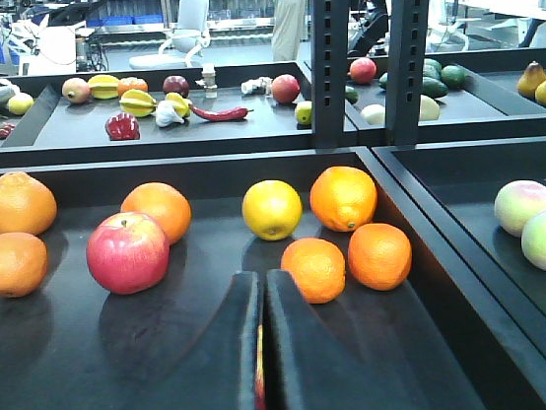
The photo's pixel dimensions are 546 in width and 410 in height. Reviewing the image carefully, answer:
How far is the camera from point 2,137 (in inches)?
45.80

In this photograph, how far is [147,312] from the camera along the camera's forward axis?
56.3 centimetres

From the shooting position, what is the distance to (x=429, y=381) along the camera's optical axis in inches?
18.38

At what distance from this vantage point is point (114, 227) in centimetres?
57.5

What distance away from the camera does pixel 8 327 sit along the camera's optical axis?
54.7cm

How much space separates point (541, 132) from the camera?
0.911 metres

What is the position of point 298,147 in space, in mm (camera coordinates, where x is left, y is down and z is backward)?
(-47, -107, -915)

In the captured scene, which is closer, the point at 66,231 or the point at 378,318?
the point at 378,318

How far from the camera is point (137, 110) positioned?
125.6 centimetres

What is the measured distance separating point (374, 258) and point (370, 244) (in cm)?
1.6

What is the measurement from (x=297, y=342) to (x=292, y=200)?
0.585m

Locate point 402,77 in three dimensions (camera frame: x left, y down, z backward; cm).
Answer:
(-20.7, -20.5, -79.3)

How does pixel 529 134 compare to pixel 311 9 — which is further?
pixel 529 134

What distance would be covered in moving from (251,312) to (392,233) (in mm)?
493

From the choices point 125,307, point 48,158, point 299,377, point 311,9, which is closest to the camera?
point 299,377

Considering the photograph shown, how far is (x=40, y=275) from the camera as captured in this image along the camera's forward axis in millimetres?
589

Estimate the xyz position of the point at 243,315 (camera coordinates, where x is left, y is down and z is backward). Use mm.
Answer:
(6, 21, -95)

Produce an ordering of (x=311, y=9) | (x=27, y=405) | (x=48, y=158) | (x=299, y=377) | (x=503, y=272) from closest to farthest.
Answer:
(x=299, y=377) < (x=27, y=405) < (x=503, y=272) < (x=311, y=9) < (x=48, y=158)

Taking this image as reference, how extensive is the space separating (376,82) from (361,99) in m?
0.201

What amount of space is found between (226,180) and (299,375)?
75.0 centimetres

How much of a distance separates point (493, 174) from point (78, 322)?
67.2 cm

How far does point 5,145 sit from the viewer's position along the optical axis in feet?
3.277

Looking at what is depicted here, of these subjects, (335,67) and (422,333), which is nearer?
(422,333)
